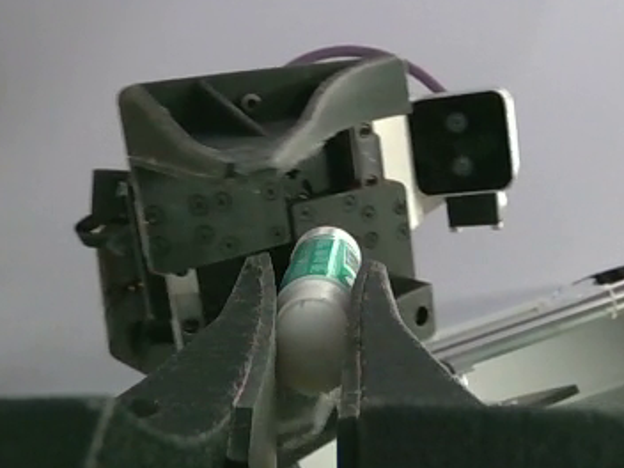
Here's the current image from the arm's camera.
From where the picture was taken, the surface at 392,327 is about 0.10 metres away.
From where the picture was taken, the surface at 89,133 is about 0.75 metres away.
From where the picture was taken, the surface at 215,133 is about 0.20 metres away.
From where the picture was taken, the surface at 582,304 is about 0.93 metres away.
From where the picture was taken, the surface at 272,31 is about 0.73 metres away.
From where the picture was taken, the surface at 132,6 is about 0.70 metres away.
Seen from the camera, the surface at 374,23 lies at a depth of 0.73 metres.
